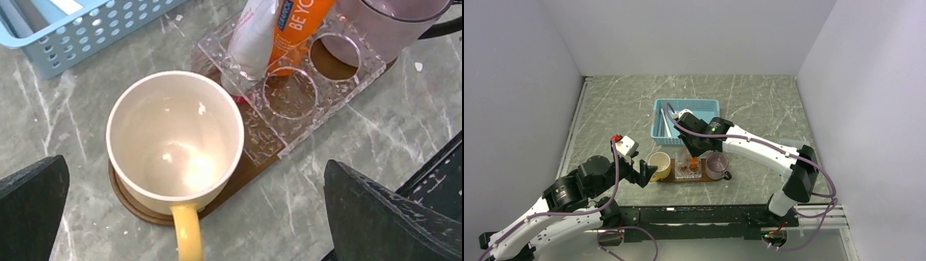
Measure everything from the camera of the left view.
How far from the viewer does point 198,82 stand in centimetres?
27.7

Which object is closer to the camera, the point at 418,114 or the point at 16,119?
the point at 16,119

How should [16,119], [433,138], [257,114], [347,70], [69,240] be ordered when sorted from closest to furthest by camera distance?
1. [257,114]
2. [347,70]
3. [69,240]
4. [16,119]
5. [433,138]

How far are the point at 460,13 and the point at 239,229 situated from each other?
332 mm

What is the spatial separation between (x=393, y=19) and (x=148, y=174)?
21.6cm

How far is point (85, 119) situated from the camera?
1.278ft

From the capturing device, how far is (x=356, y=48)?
1.068ft

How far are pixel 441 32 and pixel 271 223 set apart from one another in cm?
22.3

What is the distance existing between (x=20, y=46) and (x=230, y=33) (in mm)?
151

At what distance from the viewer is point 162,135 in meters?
0.335

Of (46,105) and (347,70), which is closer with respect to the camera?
(347,70)

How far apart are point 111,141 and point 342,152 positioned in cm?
23.1

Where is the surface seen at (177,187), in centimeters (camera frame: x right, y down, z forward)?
(-4.2, 4.4, 35.0)

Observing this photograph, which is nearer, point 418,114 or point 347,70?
point 347,70

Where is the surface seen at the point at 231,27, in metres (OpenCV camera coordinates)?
(0.000, -0.072, 0.310)

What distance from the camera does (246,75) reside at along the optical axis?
303 millimetres

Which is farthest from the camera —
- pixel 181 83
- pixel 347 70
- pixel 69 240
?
pixel 69 240

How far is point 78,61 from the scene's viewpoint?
0.400 m

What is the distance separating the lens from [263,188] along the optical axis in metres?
0.393

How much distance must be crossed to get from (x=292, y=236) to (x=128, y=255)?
13.7 centimetres

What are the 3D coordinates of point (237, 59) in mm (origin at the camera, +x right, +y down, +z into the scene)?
(4, -47, 298)

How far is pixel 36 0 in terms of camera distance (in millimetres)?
413

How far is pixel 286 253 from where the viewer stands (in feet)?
1.242
